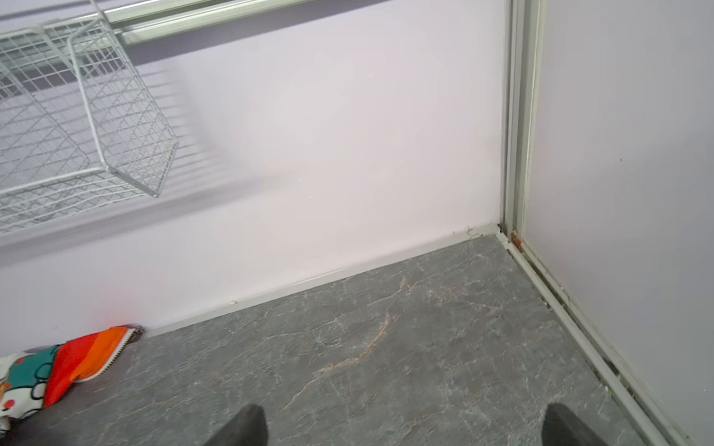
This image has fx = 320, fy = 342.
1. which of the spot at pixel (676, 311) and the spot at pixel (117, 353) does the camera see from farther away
the spot at pixel (117, 353)
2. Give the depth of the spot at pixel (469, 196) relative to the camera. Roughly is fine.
22 in
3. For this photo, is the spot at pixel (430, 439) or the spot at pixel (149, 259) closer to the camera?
the spot at pixel (430, 439)
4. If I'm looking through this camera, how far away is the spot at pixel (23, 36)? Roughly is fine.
15 in
